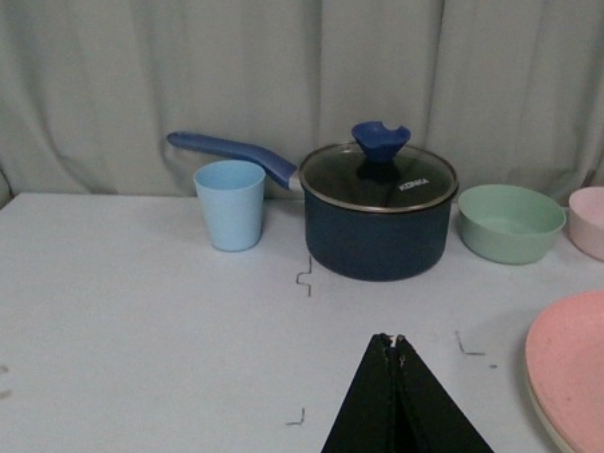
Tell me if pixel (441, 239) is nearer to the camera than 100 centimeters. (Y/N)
Y
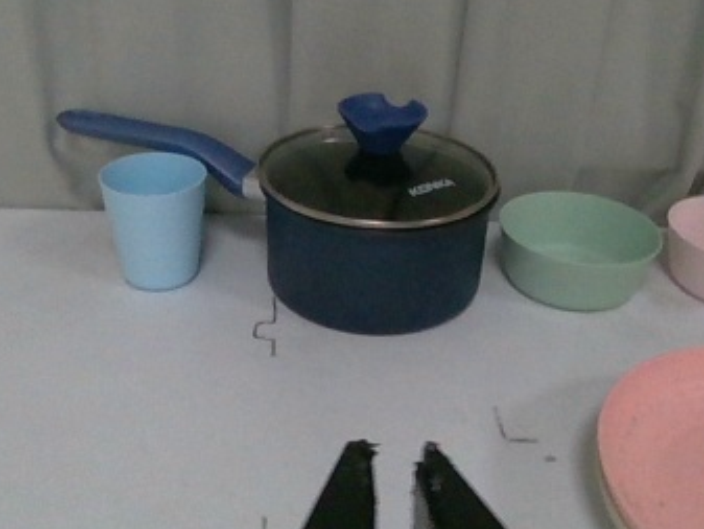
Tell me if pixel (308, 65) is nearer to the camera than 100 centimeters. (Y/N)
Y
